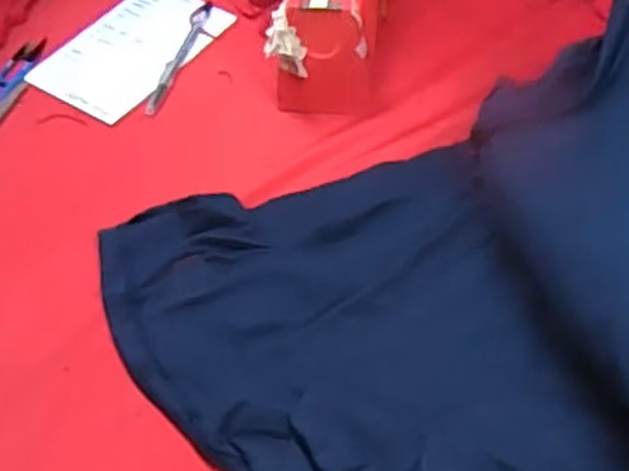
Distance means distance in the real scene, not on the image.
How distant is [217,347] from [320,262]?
9.4 cm

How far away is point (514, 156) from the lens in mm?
499

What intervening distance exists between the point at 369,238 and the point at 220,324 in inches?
4.75

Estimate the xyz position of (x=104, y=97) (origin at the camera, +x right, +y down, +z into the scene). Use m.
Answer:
(-0.173, -0.113, 0.672)

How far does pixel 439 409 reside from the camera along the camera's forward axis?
17.45 inches

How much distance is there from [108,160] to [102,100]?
0.225ft

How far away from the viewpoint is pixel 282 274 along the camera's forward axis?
1.761 ft

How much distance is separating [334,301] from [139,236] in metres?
0.146

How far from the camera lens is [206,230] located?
0.555 metres

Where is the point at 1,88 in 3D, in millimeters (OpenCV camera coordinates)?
(-262, -122, 687)

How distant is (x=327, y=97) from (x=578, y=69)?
0.202 m

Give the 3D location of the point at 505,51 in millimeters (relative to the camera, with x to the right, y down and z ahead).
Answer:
(164, -155, 685)

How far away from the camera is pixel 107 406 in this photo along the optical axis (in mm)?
493

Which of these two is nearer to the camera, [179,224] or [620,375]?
[620,375]

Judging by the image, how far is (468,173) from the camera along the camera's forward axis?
0.566 meters

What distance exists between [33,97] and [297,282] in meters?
0.302

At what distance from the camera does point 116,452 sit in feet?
1.550

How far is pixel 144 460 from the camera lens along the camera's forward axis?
1.536 ft

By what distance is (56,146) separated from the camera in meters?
0.633
